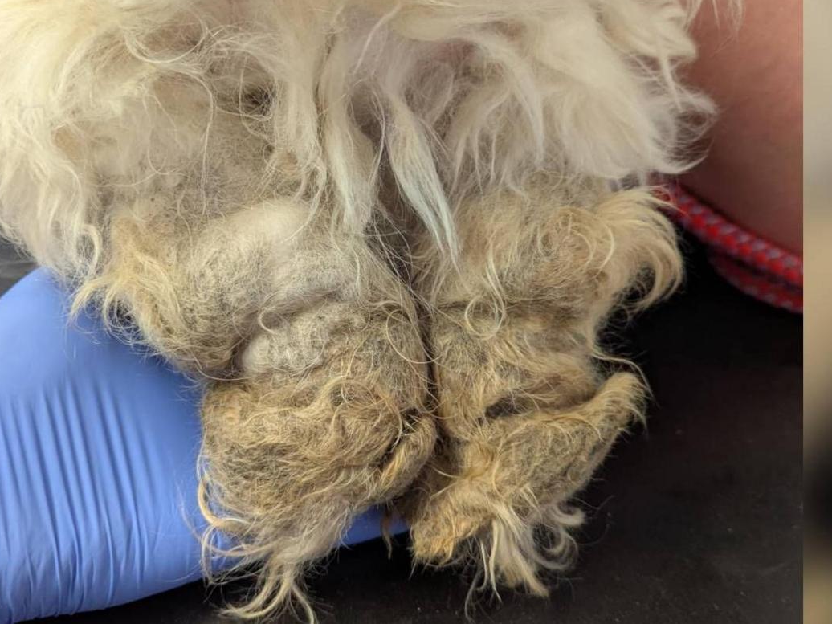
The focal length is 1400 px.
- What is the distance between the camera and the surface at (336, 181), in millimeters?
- The depth is 395 mm.
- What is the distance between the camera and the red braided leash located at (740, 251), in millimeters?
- The depth is 539 mm.
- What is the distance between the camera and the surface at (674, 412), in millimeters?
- The depth is 486 mm.
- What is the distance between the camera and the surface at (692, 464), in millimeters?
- The depth is 462 mm.
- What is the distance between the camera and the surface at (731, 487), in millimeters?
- The depth is 453 mm.
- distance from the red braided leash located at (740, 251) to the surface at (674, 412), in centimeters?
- I'd say 8.5 cm.
